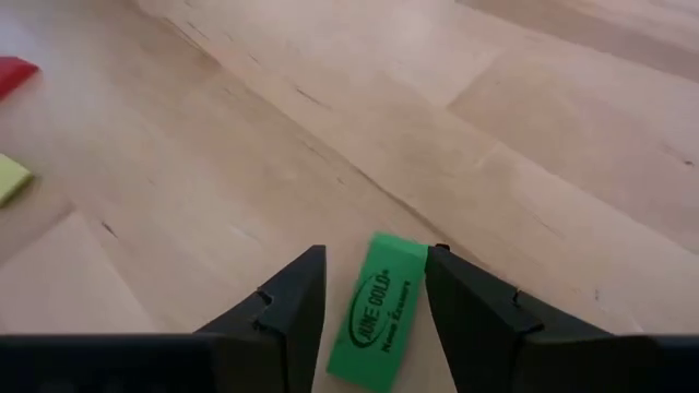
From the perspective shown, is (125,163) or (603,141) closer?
(603,141)

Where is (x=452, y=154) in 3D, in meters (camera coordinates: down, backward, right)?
(-0.017, -0.141, 0.042)

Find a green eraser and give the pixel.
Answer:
(378, 308)

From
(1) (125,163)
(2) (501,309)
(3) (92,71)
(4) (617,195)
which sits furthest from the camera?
(3) (92,71)

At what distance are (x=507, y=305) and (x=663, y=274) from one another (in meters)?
0.080

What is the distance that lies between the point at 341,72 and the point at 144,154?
99 mm

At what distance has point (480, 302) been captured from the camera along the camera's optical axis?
73 millimetres

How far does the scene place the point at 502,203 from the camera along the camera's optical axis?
0.128 meters

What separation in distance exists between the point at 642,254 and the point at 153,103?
0.699 feet

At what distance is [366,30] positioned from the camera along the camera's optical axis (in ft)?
0.607

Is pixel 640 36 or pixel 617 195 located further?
pixel 640 36

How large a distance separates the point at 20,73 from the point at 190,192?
0.470 feet

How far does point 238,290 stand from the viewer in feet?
0.405

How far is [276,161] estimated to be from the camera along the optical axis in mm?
150

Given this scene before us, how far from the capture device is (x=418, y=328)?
0.110 meters

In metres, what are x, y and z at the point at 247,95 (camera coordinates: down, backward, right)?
(-0.050, -0.171, -0.048)

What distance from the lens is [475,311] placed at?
0.075 meters

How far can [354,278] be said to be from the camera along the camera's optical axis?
0.396 ft
